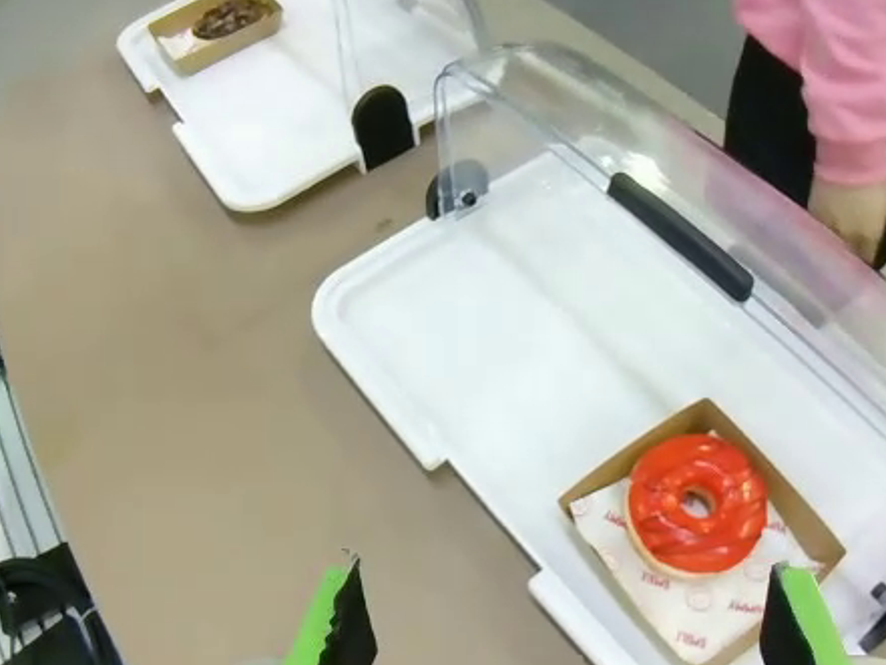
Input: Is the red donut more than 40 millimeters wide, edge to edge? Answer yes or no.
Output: Yes
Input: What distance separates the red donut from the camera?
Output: Approximately 454 millimeters
